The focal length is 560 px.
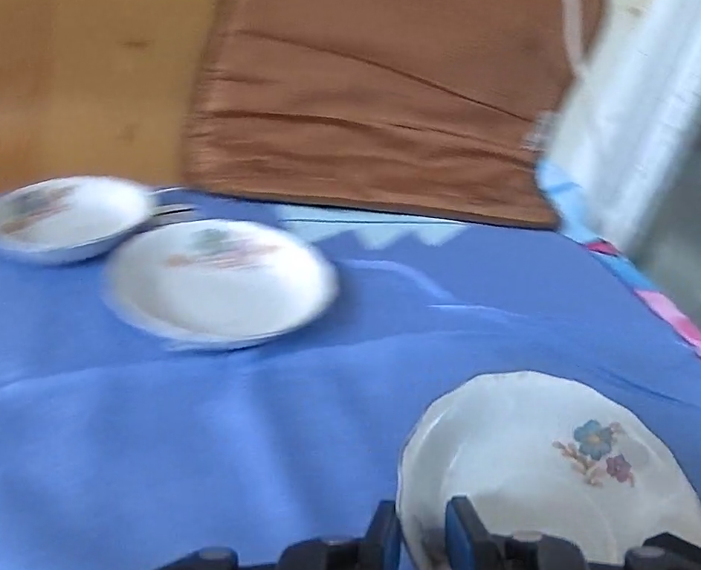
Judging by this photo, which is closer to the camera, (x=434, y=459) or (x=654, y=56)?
(x=434, y=459)

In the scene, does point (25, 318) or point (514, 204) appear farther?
point (514, 204)

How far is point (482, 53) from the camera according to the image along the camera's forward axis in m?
0.498

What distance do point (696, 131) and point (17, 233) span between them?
0.661 metres

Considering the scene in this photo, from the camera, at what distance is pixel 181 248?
0.317m

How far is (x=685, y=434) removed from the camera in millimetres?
278

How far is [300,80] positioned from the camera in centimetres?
46.5

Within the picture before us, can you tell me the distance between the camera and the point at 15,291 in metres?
0.271

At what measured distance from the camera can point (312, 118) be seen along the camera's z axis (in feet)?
1.597

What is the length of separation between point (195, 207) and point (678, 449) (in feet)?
1.190

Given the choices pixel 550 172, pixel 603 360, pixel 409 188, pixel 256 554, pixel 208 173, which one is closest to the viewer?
pixel 256 554

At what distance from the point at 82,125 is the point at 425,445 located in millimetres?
419

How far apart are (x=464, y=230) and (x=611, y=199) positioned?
0.291m

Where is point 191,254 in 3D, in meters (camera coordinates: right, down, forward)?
(-0.094, -0.020, 0.319)

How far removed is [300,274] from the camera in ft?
1.005

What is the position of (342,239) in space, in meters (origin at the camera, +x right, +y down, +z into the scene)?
(-0.006, -0.032, 0.393)

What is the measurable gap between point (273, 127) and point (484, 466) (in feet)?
1.261

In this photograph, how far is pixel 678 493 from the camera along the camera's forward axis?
15.0 centimetres

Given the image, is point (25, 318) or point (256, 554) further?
point (25, 318)

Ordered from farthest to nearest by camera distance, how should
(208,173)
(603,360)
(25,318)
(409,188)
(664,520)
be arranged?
(409,188) > (208,173) > (603,360) > (25,318) > (664,520)

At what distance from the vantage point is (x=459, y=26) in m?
0.473

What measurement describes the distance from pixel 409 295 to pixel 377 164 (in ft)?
0.718

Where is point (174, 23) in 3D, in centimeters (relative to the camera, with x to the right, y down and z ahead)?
(-15.4, -22.5, 41.8)
